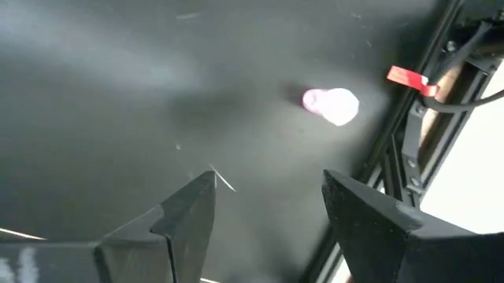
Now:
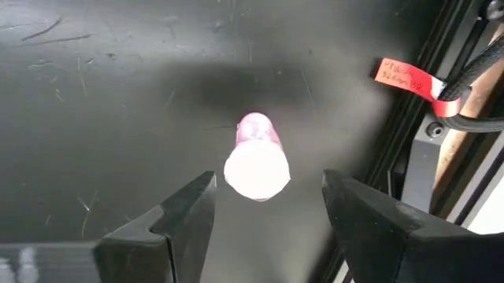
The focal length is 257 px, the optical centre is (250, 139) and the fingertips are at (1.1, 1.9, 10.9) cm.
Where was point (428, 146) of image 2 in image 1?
[416, 118]
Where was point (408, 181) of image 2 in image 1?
[405, 142]
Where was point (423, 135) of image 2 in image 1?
[413, 111]
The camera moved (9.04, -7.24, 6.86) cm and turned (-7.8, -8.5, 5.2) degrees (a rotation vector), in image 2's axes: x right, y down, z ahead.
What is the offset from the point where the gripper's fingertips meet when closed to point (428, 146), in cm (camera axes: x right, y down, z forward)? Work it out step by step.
Same point in image 1: (416, 118)
Lens distortion: small
Without the rotation = (416, 118) rotated by (7.8, 8.5, -5.2) degrees = (477, 58)
Parallax in y = 58 - 146 = -88 px
Pixels from centre = 58 - 139 = -81 px
Depth = (focal length * move down - pixels from centre * move ahead) / parallax = (257 * (-7.24) - (-81) * 6.86) / (-88) = (-1860.68 - (-555.66)) / (-88) = -1305.02 / (-88) = 14.8 cm
Right of the camera = (x - centre x) * depth / focal length = (428 - 250) * 14.8 / 257 = 10.3 cm
Down from the camera = (y - centre y) * depth / focal length = (146 - 139) * 14.8 / 257 = 0.4 cm
From the fingertips = (right, down, depth) - fingertips = (10.3, 0.4, 14.8) - (1.1, 1.9, 10.9) = (9.2, -1.5, 3.9) cm
Between the fingers? no
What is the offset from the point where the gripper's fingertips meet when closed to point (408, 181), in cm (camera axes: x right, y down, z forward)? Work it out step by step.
Same point in image 1: (405, 142)
Lens distortion: small
Without the rotation = (405, 142) rotated by (7.8, 8.5, -5.2) degrees = (463, 87)
Parallax in y = 87 - 181 = -94 px
Pixels from centre = 87 - 139 = -52 px
Depth = (focal length * move down - pixels from centre * move ahead) / parallax = (257 * (-7.24) - (-52) * 6.86) / (-94) = (-1860.68 - (-356.72)) / (-94) = -1503.96 / (-94) = 16.0 cm
Right of the camera = (x - centre x) * depth / focal length = (408 - 250) * 16.0 / 257 = 9.8 cm
Down from the camera = (y - centre y) * depth / focal length = (181 - 139) * 16.0 / 257 = 2.6 cm
From the fingertips = (right, down, depth) - fingertips = (9.8, 2.6, 16.0) - (1.1, 1.9, 10.9) = (8.7, 0.7, 5.1) cm
Between the fingers? no
